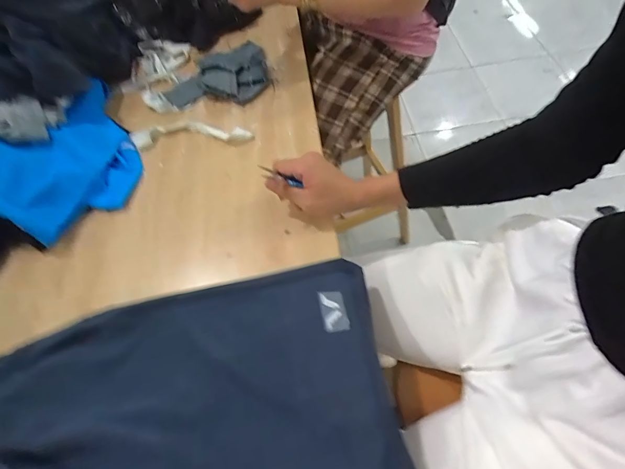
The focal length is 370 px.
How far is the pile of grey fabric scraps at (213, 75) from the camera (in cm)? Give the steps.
Edges: (165, 98), (267, 64)
Actual size ≈ 21.4 cm
Apparent size = √((267 - 165)² + (98 - 64)²) = 108 px
Distance = focal length × actual size / apparent size = 370 × 21.4 / 108 = 73.3 cm
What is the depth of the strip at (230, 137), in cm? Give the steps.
Edges: (131, 140), (250, 131)
Actual size ≈ 21.2 cm
Apparent size = √((250 - 131)² + (140 - 131)²) = 119 px
Distance = focal length × actual size / apparent size = 370 × 21.2 / 119 = 65.9 cm
